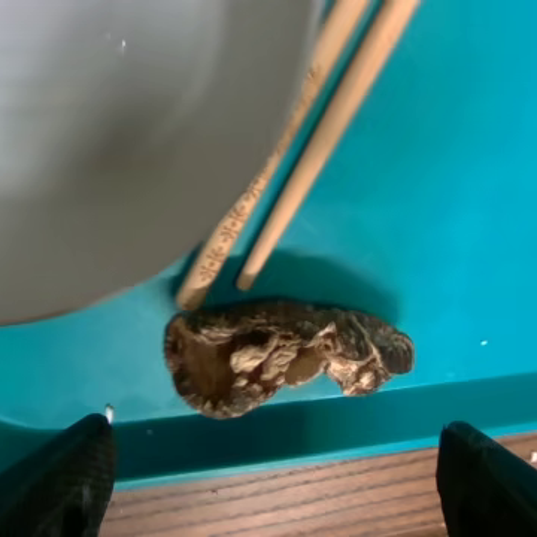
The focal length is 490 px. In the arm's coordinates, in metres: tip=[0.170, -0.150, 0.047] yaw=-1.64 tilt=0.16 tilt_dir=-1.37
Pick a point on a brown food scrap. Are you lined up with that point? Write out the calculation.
Brown food scrap: pixel (245, 349)
Going straight down, the gripper lands at: (255, 343)
Gap right in the image ≈ -0.002 m
Gap up in the image ≈ -0.001 m
Image right, in the arm's axes = (cos(yaw), sin(yaw)) = (cos(-1.64), sin(-1.64)) = (-0.069, -0.998)
Image up, in the arm's axes = (-sin(yaw), cos(yaw)) = (0.998, -0.069)
Move = gap right × image right + gap up × image up = -0.002 × (-0.069, -0.998) + (-0.001) × (0.998, -0.069) = (-0.001, 0.002) m
New position = tip + move = (0.170, -0.150) + (-0.001, 0.002) = (0.169, -0.148) m
Distance to move = √((-0.001)² + 0.002²) = 0.002 m
Lined up (within 0.02 m)? 0.002 < 0.02, so yes
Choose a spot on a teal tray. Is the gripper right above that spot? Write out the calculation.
Teal tray: pixel (527, 215)
Going straight down, the gripper lands at: (255, 343)
Gap right in the image ≈ 0.087 m
Gap up in the image ≈ 0.025 m
Image right, in the arm's axes = (cos(yaw), sin(yaw)) = (cos(-1.64), sin(-1.64)) = (-0.069, -0.998)
Image up, in the arm's axes = (-sin(yaw), cos(yaw)) = (0.998, -0.069)
Move = gap right × image right + gap up × image up = 0.087 × (-0.069, -0.998) + 0.025 × (0.998, -0.069) = (0.019, -0.089) m
New position = tip + move = (0.170, -0.150) + (0.019, -0.089) = (0.189, -0.239) m
Distance to move = √(0.019² + (-0.089)²) = 0.091 m
Lined up (within 0.02 m)? 0.091 ≥ 0.02, so no
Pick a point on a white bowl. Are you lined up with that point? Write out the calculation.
White bowl: pixel (41, 134)
Going straight down, the gripper lands at: (255, 343)
Gap right in the image ≈ -0.050 m
Gap up in the image ≈ 0.052 m
Image right, in the arm's axes = (cos(yaw), sin(yaw)) = (cos(-1.64), sin(-1.64)) = (-0.069, -0.998)
Image up, in the arm's axes = (-sin(yaw), cos(yaw)) = (0.998, -0.069)
Move = gap right × image right + gap up × image up = -0.050 × (-0.069, -0.998) + 0.052 × (0.998, -0.069) = (0.055, 0.046) m
New position = tip + move = (0.170, -0.150) + (0.055, 0.046) = (0.225, -0.104) m
Distance to move = √(0.055² + 0.046²) = 0.072 m
Lined up (within 0.02 m)? 0.072 ≥ 0.02, so no
